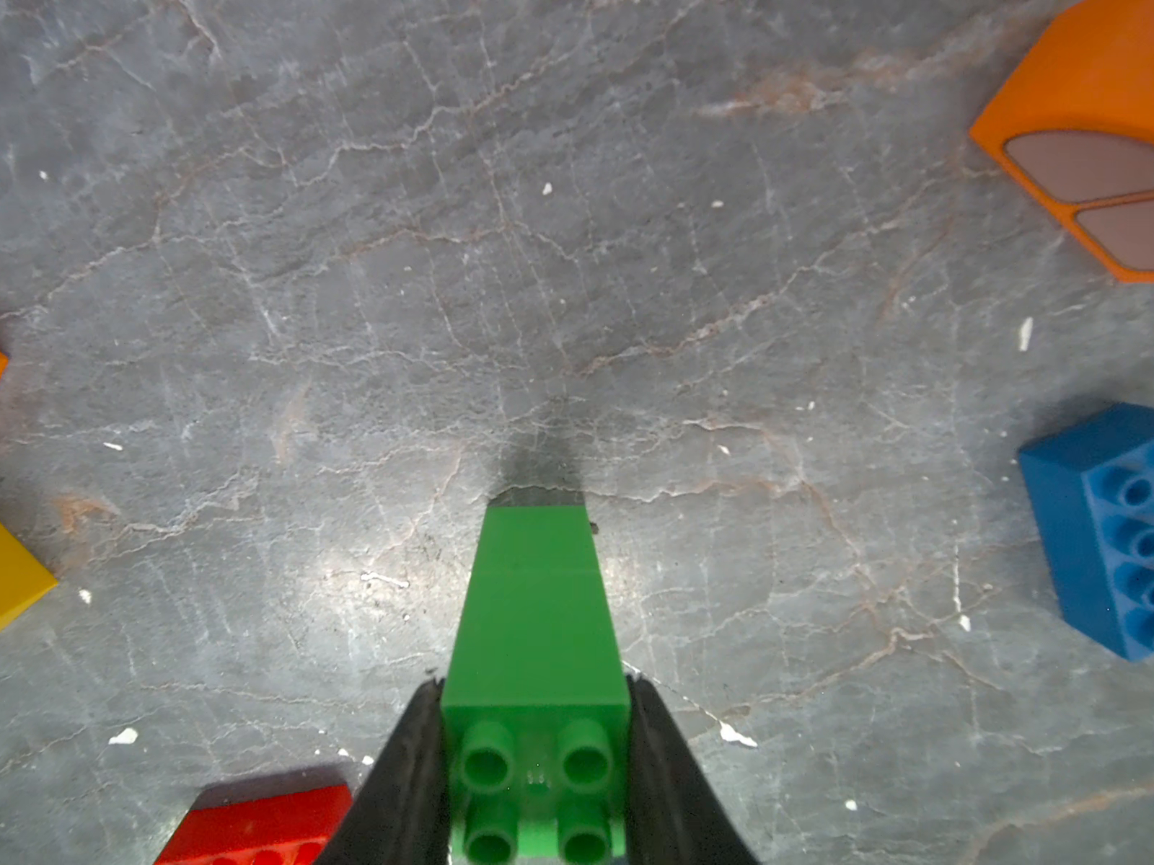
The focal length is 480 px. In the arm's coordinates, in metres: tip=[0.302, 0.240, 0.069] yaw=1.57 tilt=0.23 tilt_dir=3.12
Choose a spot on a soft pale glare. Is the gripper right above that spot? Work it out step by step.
Soft pale glare: pixel (368, 576)
Going straight down, the gripper lands at: (539, 708)
Offset right in the picture ≈ -0.056 m
Offset up in the picture ≈ -0.010 m (measured in the arm's xy plane; from this camera angle, the point appears above the landing spot)
Picture right, in the arm's axes = (cos(yaw), sin(yaw)) = (cos(1.57), sin(1.57)) = (0.001, 1.000)
Picture up, in the arm's axes = (-sin(yaw), cos(yaw)) = (-1.000, 0.001)
Move = offset right · picture right + offset up · picture up = -0.056 · (0.001, 1.000) + (-0.010) · (-1.000, 0.001) = (0.010, -0.056) m
New position = tip + move = (0.302, 0.240) + (0.010, -0.056) = (0.312, 0.184) m
Distance to move = √(0.010² + (-0.056)²) = 0.057 m
Lined up (within 0.02 m)? 0.057 ≥ 0.02, so no
